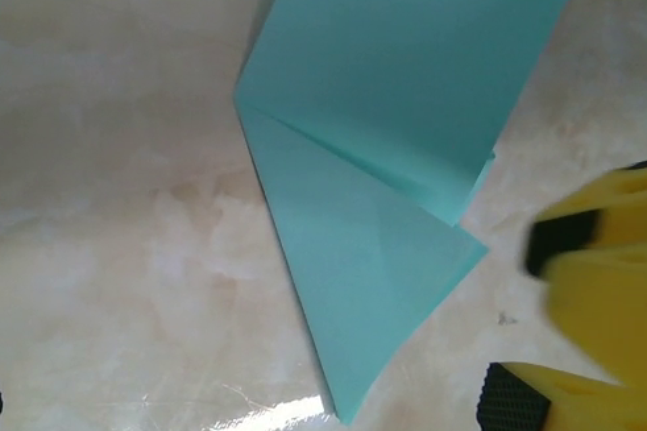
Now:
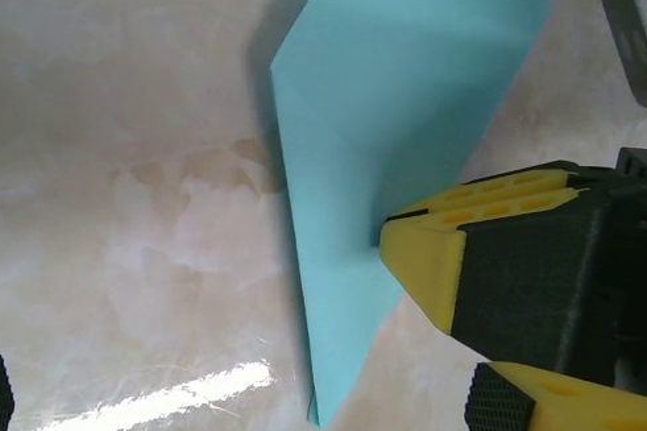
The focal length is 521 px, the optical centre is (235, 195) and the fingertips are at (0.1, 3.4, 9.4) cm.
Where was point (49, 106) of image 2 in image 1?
[98, 138]
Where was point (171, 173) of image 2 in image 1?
[205, 191]
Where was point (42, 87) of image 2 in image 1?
[92, 123]
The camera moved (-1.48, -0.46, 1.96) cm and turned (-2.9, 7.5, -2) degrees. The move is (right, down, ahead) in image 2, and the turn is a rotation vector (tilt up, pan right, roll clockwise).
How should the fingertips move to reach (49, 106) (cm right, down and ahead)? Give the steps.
Match in image 1: (98, 138)
Lens distortion: small
Corrected for the turn = (98, 138) rotated by (2.9, -7.5, 2) degrees = (23, 102)
Parallax in x = 23 − 49 = -26 px
Pixels from centre = 23 − 235 = -212 px
Depth = (focal length × move right − pixels from centre × move ahead) ÷ parallax = (521 × (-1.48) − (-212) × 1.96) ÷ (-26) = (-771.08 − (-415.52)) ÷ (-26) = -355.56 ÷ (-26) = 13.7 cm
Right of the camera = (x − centre x) × depth ÷ focal length = (49 − 235) × 13.7 ÷ 521 = -4.9 cm
Down from the camera = (y − centre y) × depth ÷ focal length = (106 − 195) × 13.7 ÷ 521 = -2.3 cm
Offset = (right, down, depth) − fingertips = (-4.9, -2.3, 13.7) − (0.1, 3.4, 9.4) = (-5.0, -5.7, 4.3) cm
Between the fingers? no
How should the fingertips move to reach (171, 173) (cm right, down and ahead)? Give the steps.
Match in image 1: (205, 191)
Lens distortion: small
Corrected for the turn = (205, 191) rotated by (2.9, -7.5, 2) degrees = (136, 162)
Parallax in x = 136 − 171 = -35 px
Pixels from centre = 136 − 235 = -99 px
Depth = (focal length × move right − pixels from centre × move ahead) ÷ parallax = (521 × (-1.48) − (-99) × 1.96) ÷ (-35) = (-771.08 − (-194.04)) ÷ (-35) = -577.04 ÷ (-35) = 16.5 cm
Right of the camera = (x − centre x) × depth ÷ focal length = (171 − 235) × 16.5 ÷ 521 = -2.0 cm
Down from the camera = (y − centre y) × depth ÷ focal length = (173 − 195) × 16.5 ÷ 521 = -0.7 cm
Offset = (right, down, depth) − fingertips = (-2.0, -0.7, 16.5) − (0.1, 3.4, 9.4) = (-2.1, -4.1, 7.1) cm
Between the fingers? no
